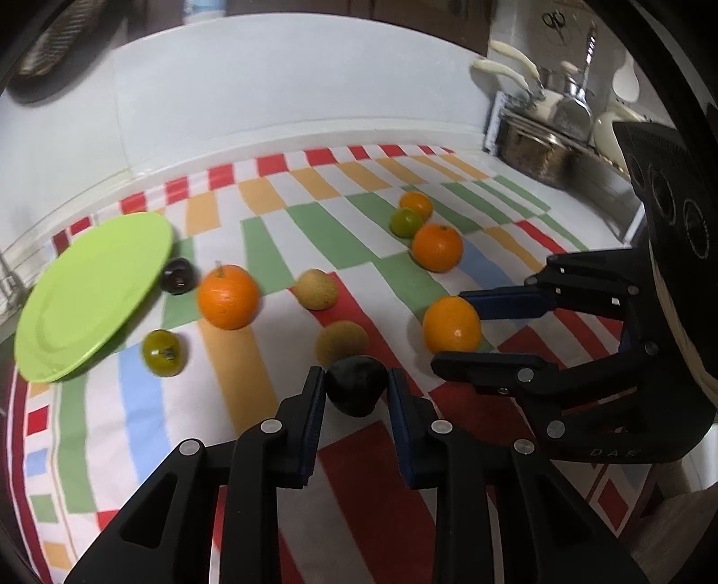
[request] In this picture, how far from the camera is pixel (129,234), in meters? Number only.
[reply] 0.21
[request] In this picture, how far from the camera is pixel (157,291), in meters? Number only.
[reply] 0.18
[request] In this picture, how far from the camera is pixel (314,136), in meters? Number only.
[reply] 0.36
